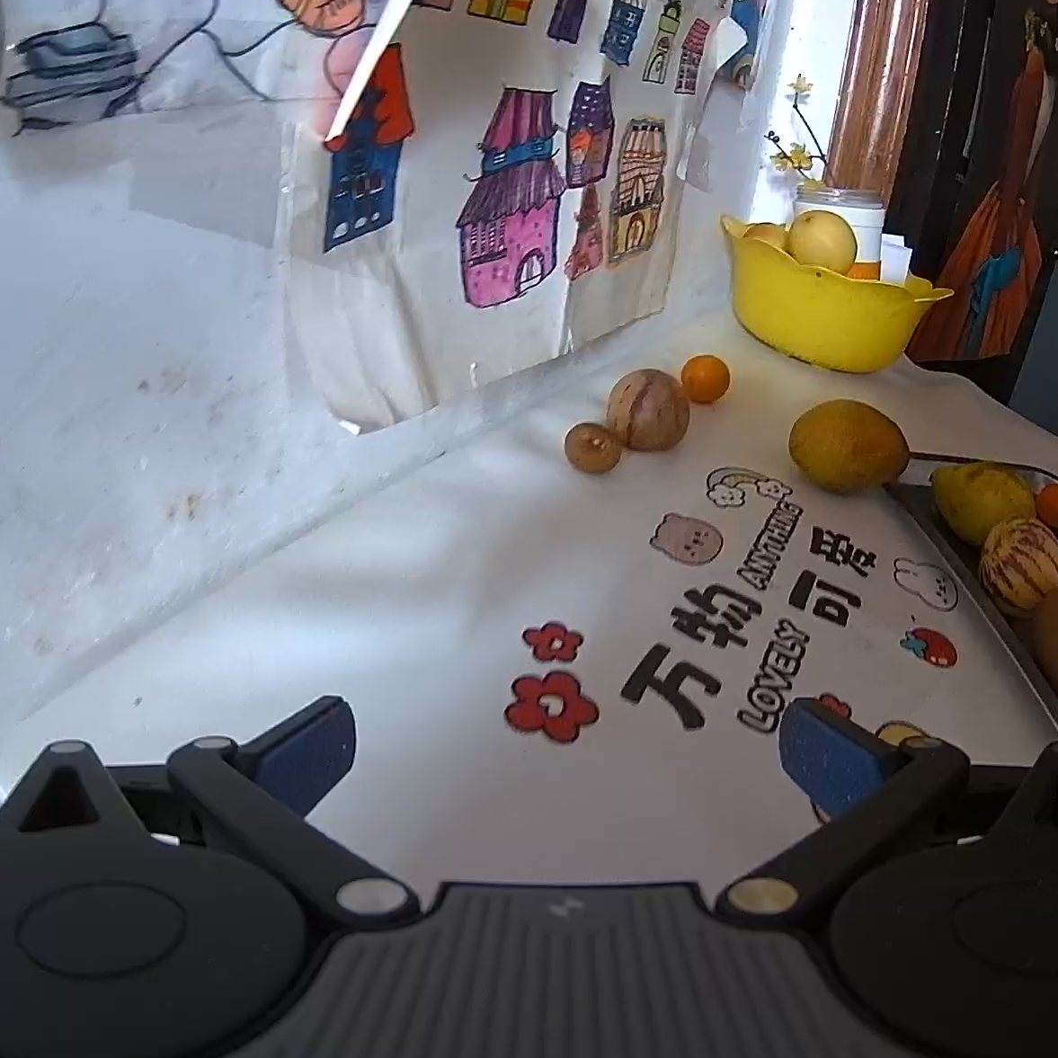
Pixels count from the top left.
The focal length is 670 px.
width of the small brown fruit at (648, 411)? Use centimeters.
Answer: 4.6
What is the depth value of the yellow bowl? Use centimeters.
Answer: 49.4
